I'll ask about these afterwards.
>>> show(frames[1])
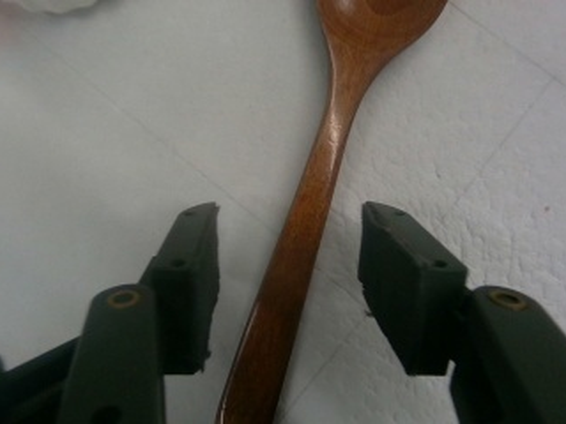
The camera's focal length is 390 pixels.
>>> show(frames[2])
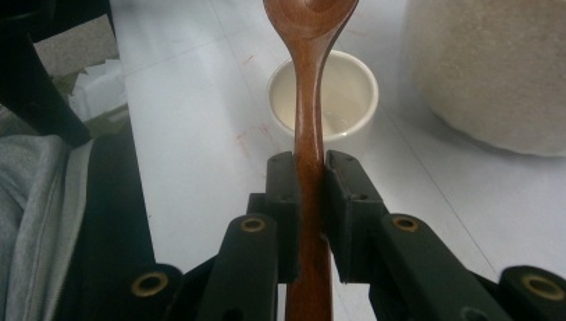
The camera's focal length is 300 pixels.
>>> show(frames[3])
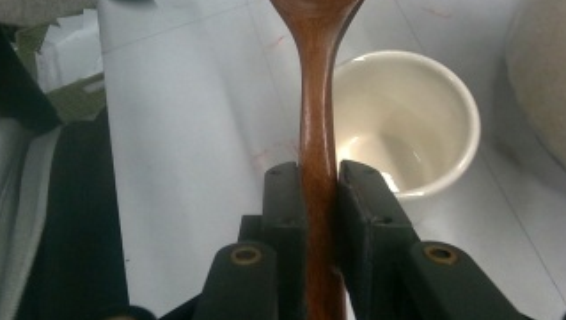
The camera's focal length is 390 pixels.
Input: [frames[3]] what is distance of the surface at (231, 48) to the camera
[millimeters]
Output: The range from the camera to the surface at (231, 48) is 256 millimeters.
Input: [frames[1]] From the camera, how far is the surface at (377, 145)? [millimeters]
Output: In camera coordinates, the surface at (377, 145) has a depth of 122 millimeters.
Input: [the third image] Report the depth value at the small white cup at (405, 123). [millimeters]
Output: From the look of it, the small white cup at (405, 123) is 187 millimeters from the camera.
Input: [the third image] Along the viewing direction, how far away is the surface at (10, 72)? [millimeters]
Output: The distance from the camera to the surface at (10, 72) is 417 millimeters.
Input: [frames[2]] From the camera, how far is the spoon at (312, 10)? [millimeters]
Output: The distance between the lens and the spoon at (312, 10) is 102 millimeters.
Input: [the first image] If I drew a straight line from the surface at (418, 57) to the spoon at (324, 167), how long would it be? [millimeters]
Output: In the real scene, the surface at (418, 57) and the spoon at (324, 167) are separated by 48 millimeters, point to point.
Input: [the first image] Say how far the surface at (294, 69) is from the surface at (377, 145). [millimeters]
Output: From the surface at (294, 69) to the surface at (377, 145) it is 36 millimeters.
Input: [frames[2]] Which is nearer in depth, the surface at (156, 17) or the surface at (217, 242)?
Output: The surface at (156, 17) and the surface at (217, 242) differ in depth, and the closer of them is the surface at (217, 242).
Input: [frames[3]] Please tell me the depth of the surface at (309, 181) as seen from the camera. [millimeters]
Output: The camera sees the surface at (309, 181) at a depth of 92 millimeters.
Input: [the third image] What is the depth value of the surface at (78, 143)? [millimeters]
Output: From the lens, the surface at (78, 143) is about 339 millimeters away.
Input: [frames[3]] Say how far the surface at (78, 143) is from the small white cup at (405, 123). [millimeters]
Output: The segment joining the surface at (78, 143) and the small white cup at (405, 123) has a length of 283 millimeters.
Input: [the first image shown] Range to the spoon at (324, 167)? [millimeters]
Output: The distance from the camera to the spoon at (324, 167) is 114 millimeters.
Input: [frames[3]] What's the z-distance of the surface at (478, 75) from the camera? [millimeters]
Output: From the look of it, the surface at (478, 75) is 223 millimeters from the camera.
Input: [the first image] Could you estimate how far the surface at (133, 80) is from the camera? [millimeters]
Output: The image puts the surface at (133, 80) at a depth of 120 millimeters.
